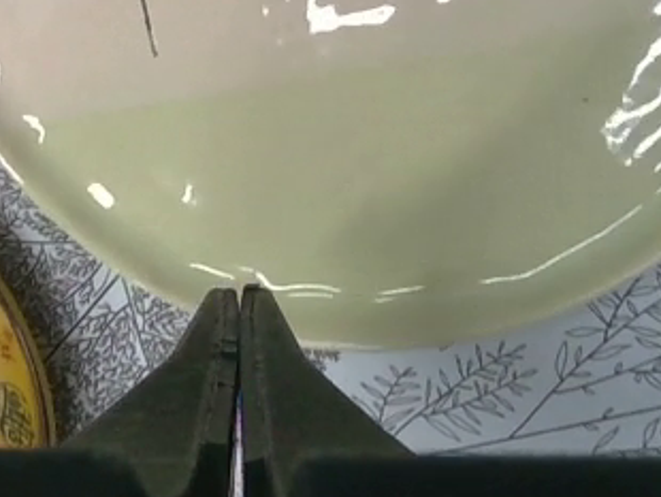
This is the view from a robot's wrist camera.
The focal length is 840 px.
**How much is the distance from the spot at pixel 284,378 to the spot at pixel 43,122? Give it in m.**
0.134 m

**How far away from the viewer does the tan plate at 418,1 sit? Give it in m.**
0.174 m

**Determine whether the spot at pixel 254,11 is located at a distance greater than 0.1 m from the camera. True or false?**
True

